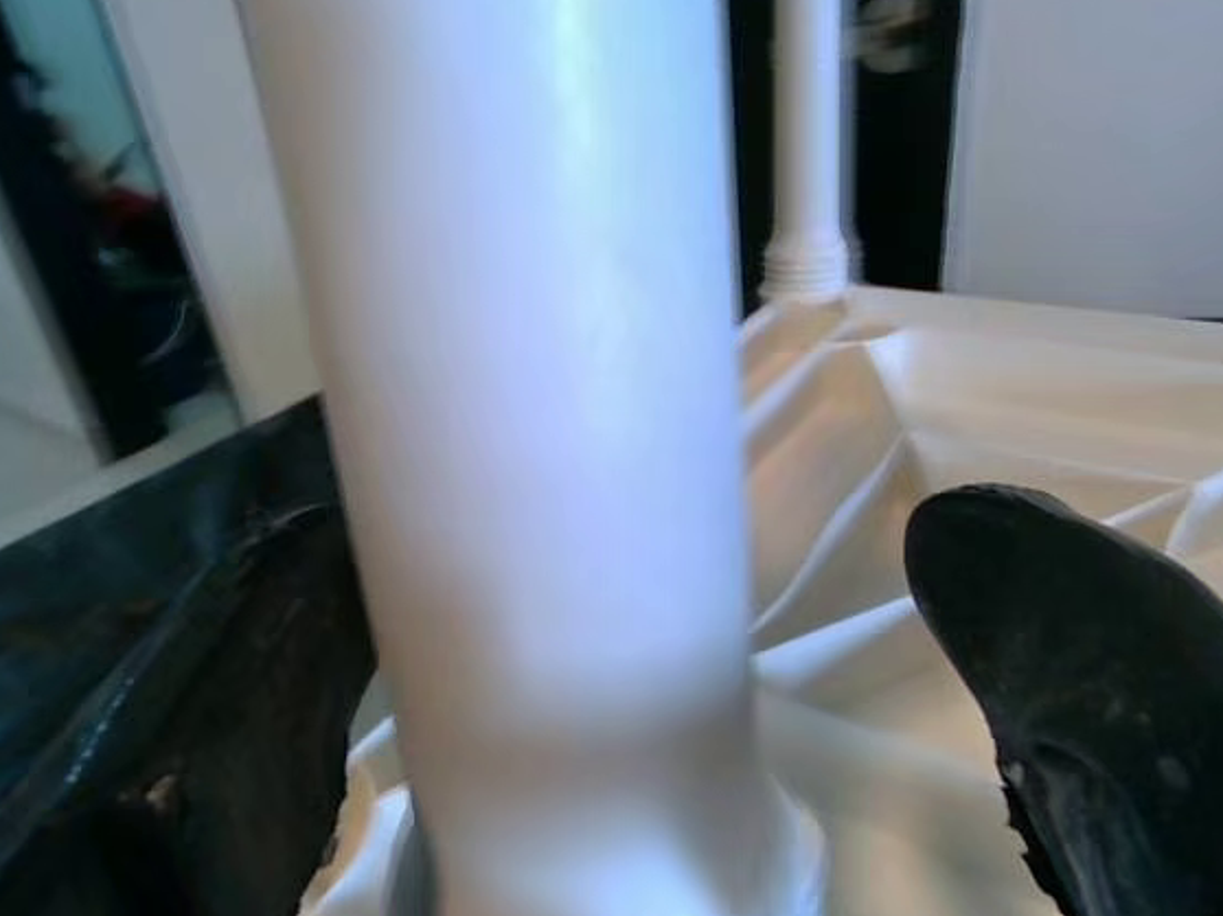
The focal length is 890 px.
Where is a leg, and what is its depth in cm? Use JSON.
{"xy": [549, 415], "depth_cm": 6.8}
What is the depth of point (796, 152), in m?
0.45
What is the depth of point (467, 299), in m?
0.06
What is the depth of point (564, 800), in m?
0.08
